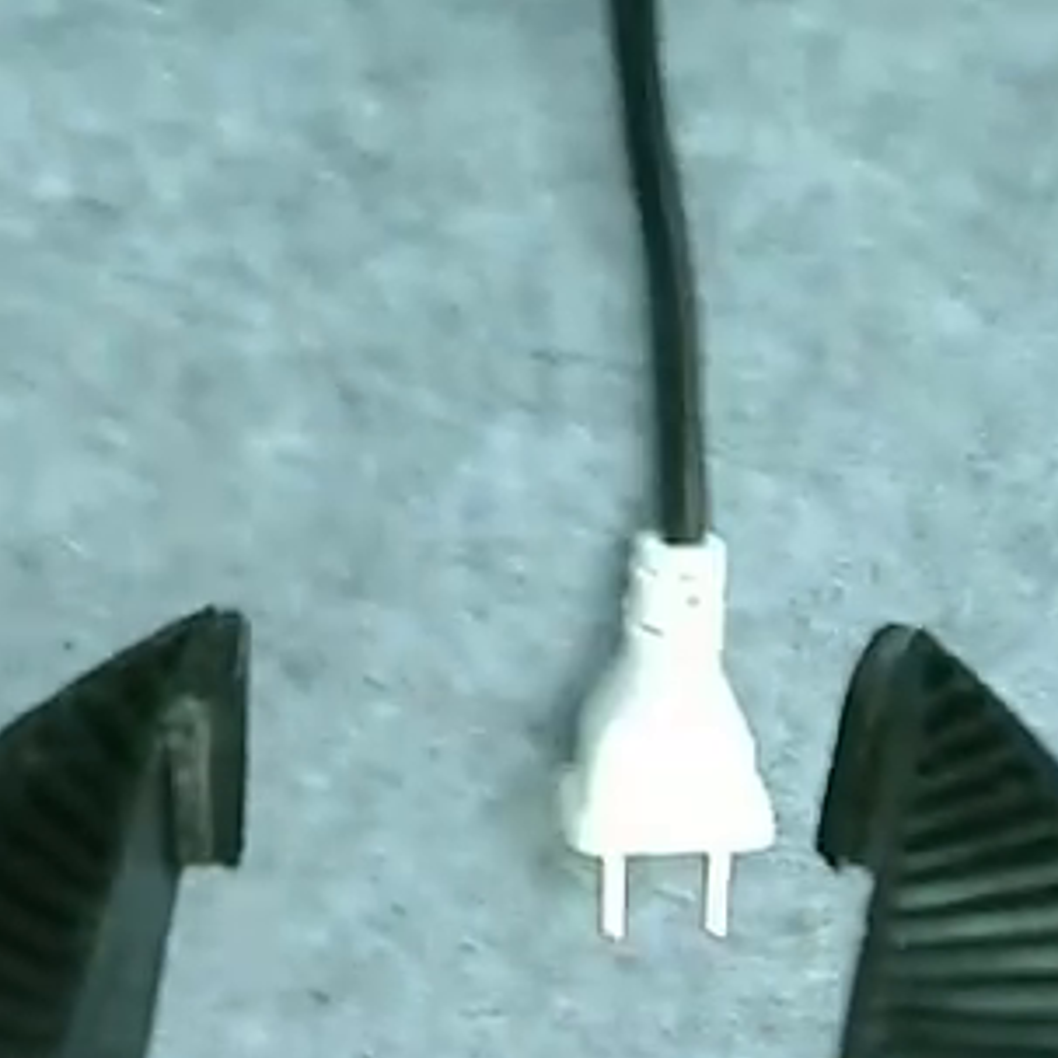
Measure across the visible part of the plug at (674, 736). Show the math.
Real size ≈ 2.1 cm
Edge pixels: (578, 754), (746, 723)
Size in pixels = √((746 − 578)² + (754 − 723)²) = 171 px
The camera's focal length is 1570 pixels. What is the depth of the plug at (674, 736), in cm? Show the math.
Depth = focal length × real size ÷ size in pixels = 1570 × 2.1 ÷ 171 = 19.3 cm
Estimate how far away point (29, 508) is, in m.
0.182
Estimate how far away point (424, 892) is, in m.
0.206
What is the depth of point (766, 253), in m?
0.169
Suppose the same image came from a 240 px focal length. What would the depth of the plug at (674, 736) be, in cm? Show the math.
Depth = focal length × real size ÷ size in pixels = 240 × 2.1 ÷ 171 = 2.9 cm
